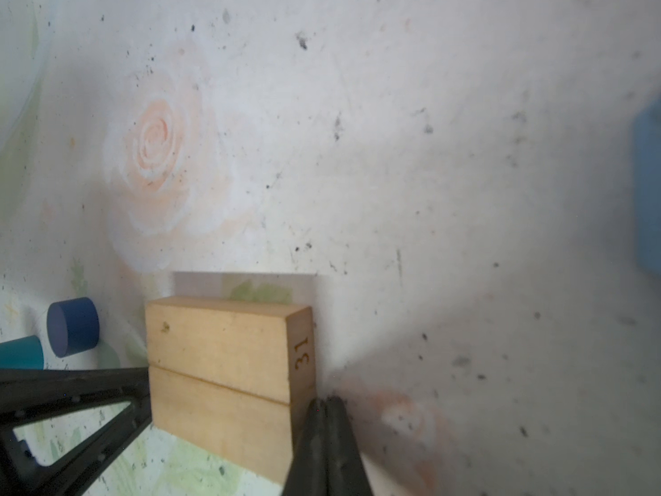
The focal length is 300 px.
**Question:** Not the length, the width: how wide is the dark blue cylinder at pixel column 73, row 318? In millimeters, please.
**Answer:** 30

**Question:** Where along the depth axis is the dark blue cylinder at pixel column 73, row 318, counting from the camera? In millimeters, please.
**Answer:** 169

